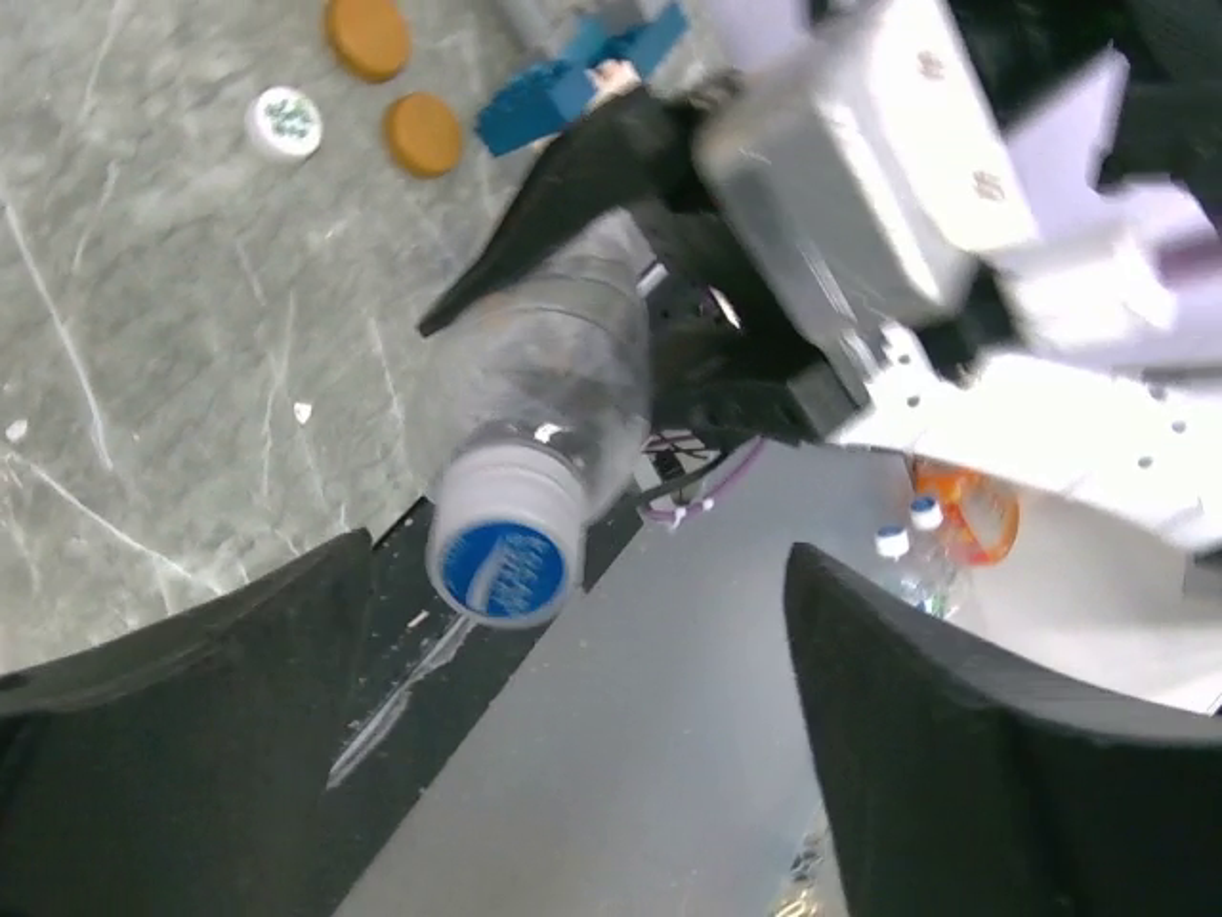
**Which way, left or right in the camera's view, would the orange bottle seen at <978, 505> move if kicked on the side turned toward the cap seen at <506, 535>? Return JSON.**
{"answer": "right"}

**Which way, left or right in the camera's view, would the orange bottle seen at <978, 505> move if kicked on the side turned away from the cap seen at <506, 535>? Return JSON.**
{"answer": "left"}

